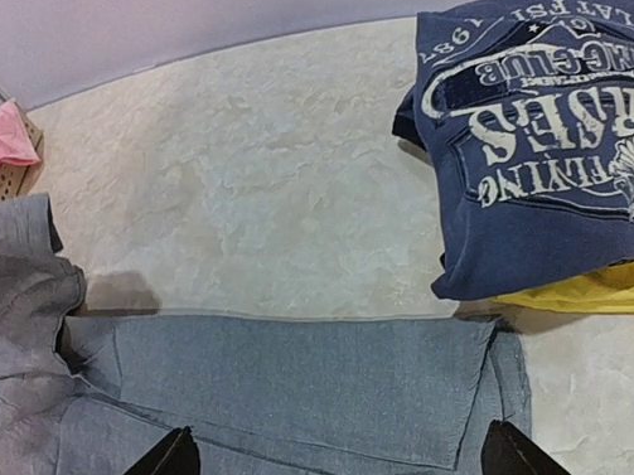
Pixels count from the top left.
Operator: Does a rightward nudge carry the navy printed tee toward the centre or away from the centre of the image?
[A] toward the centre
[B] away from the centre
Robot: [B] away from the centre
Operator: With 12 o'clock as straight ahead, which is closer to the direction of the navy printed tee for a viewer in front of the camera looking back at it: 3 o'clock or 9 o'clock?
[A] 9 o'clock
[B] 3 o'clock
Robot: [A] 9 o'clock
